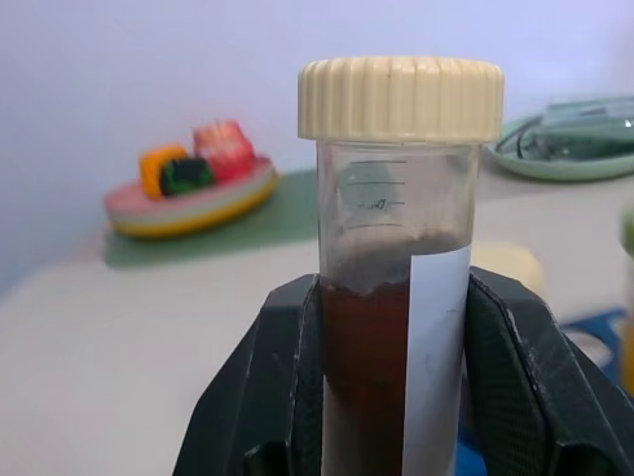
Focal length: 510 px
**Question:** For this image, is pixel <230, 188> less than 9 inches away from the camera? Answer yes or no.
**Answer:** no

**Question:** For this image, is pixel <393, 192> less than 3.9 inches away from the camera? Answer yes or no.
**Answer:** yes

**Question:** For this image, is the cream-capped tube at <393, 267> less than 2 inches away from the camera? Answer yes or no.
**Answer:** no

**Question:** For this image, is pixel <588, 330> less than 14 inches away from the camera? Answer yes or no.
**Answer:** yes

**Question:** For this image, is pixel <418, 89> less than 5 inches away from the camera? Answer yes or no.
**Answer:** yes

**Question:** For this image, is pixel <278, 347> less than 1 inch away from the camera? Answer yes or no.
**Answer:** no

